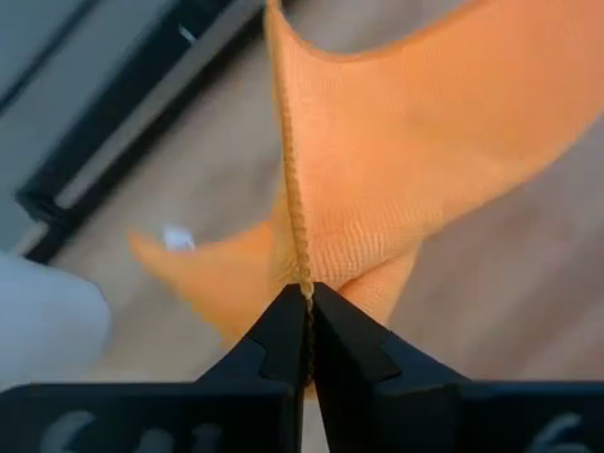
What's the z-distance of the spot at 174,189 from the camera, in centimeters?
38.6
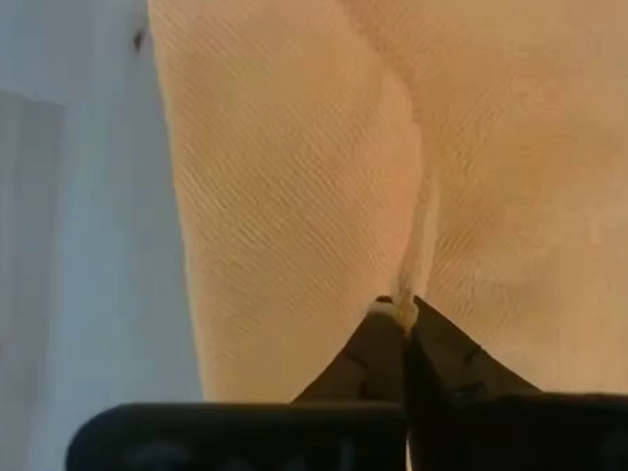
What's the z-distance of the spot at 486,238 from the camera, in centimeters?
13.8
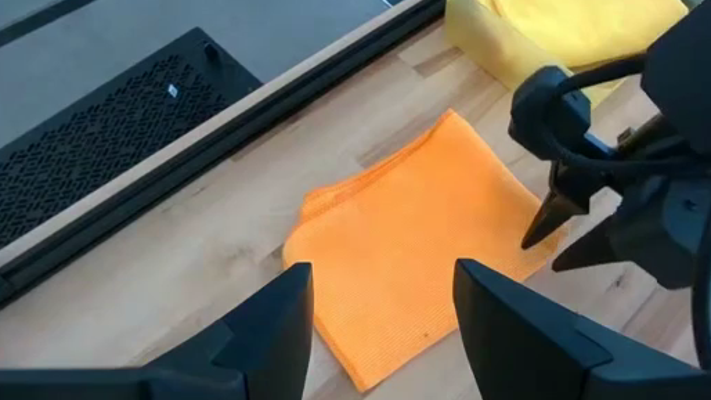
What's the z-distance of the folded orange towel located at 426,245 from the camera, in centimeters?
37.4
